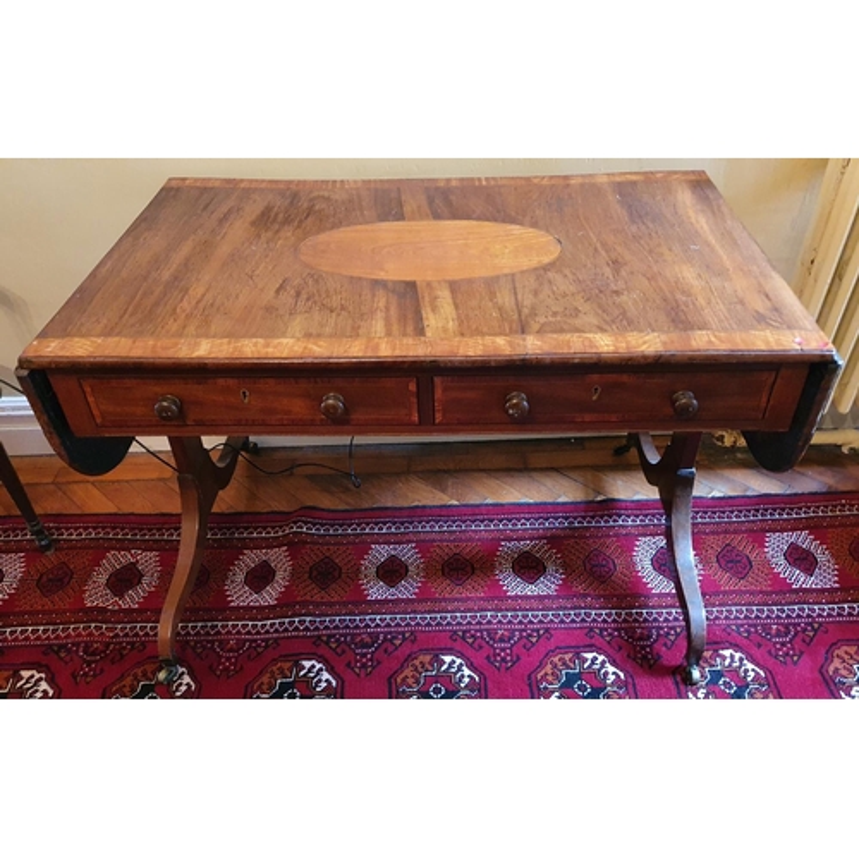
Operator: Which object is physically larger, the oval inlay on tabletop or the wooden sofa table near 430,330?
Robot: the wooden sofa table
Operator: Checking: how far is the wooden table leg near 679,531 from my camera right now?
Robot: about 1.61 m
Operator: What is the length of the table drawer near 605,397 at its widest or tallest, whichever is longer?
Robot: about 0.41 m
